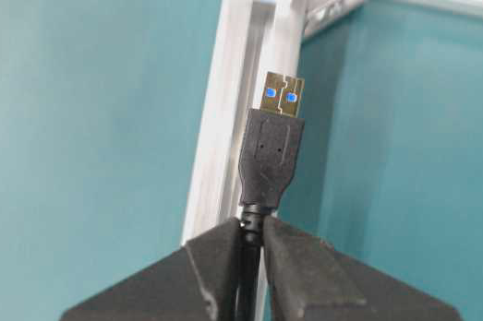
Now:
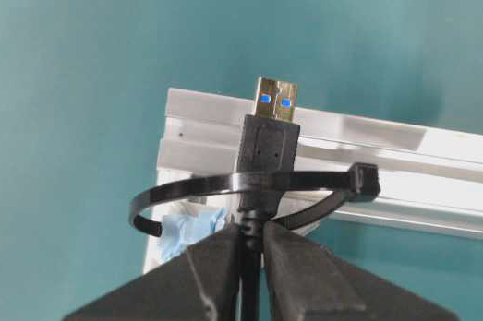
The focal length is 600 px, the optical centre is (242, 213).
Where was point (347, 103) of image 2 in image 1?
out of view
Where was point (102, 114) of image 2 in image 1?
out of view
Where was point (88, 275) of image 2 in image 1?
[166, 32]
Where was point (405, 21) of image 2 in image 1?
out of view
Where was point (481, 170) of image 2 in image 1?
out of view
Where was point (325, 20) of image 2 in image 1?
out of view
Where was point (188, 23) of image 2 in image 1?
out of view
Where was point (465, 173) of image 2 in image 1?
out of view
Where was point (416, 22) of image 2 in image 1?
out of view
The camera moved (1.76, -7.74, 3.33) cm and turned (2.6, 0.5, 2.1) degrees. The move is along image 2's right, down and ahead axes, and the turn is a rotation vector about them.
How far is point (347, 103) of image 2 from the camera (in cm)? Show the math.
In image 1: out of view, so can't triangulate
Depth ~ 22.2 cm
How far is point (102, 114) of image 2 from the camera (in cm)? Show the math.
In image 1: out of view, so can't triangulate
Depth ~ 21.3 cm
